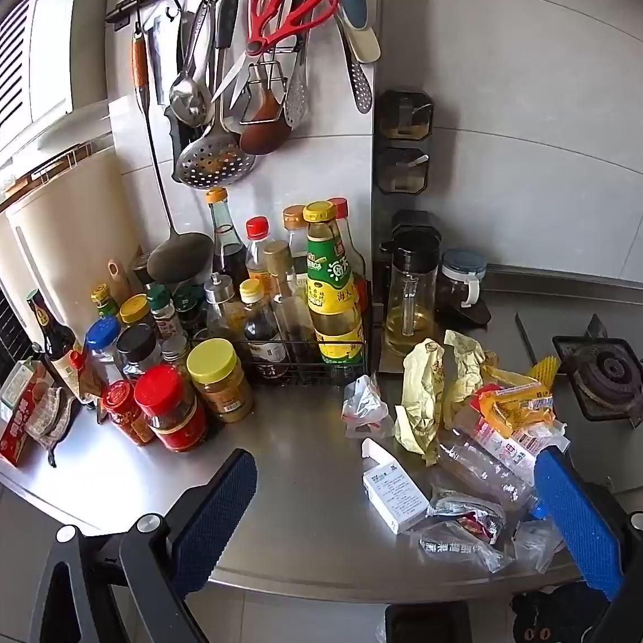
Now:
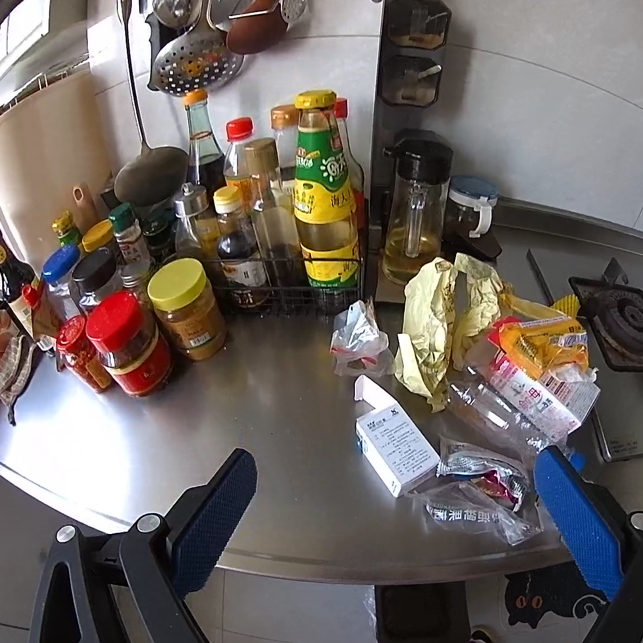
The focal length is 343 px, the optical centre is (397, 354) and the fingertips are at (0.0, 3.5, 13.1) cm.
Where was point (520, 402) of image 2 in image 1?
[500, 455]
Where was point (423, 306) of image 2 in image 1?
[417, 379]
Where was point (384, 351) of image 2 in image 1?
[386, 417]
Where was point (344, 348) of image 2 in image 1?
[353, 415]
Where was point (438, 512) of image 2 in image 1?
[429, 545]
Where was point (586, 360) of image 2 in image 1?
[553, 419]
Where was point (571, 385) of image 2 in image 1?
[542, 440]
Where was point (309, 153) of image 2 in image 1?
[318, 258]
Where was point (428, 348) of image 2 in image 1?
[420, 415]
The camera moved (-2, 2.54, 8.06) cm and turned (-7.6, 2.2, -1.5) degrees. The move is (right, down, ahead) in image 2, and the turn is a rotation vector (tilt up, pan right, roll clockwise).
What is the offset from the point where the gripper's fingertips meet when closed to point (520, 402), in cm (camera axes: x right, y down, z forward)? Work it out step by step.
Match in image 1: (500, 455)
Lens distortion: small
With the camera's turn undone = (500, 455) rotated by (7.6, -2.2, 1.5) degrees = (481, 409)
Shift in x = 481 - 520 = -39 px
Pixels from centre = 481 - 397 = 84 px
Depth = (focal length × move right - pixels from centre × move ahead) / shift = (343 × (-2) - 84 × 8.06) / (-39) = (-686 - 677.04) / (-39) = -1363.04 / (-39) = 34.9 cm
Right of the camera ≈ 13.1 cm
Down from the camera ≈ 5.1 cm
From the fingertips = (right, down, depth) - fingertips = (13.1, 5.1, 34.9) - (0.0, 3.5, 13.1) = (13.1, 1.6, 21.8) cm
Between the fingers? no
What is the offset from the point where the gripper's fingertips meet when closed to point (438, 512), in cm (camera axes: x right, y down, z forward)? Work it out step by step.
Match in image 1: (429, 545)
Lens distortion: large, but it mostly cancels out here
With the camera's turn undone = (429, 545) rotated by (7.6, -2.2, 1.5) degrees = (410, 489)
Shift in x = 410 - 438 = -28 px
Pixels from centre = 410 - 397 = 13 px
Depth = (focal length × move right - pixels from centre × move ahead) / shift = (343 × (-2) - 13 × 8.06) / (-28) = (-686 - 104.78) / (-28) = -790.78 / (-28) = 28.2 cm
Right of the camera ≈ 3.7 cm
Down from the camera ≈ 14.2 cm
From the fingertips = (right, down, depth) - fingertips = (3.7, 14.2, 28.2) - (0.0, 3.5, 13.1) = (3.7, 10.7, 15.1) cm
Between the fingers? no
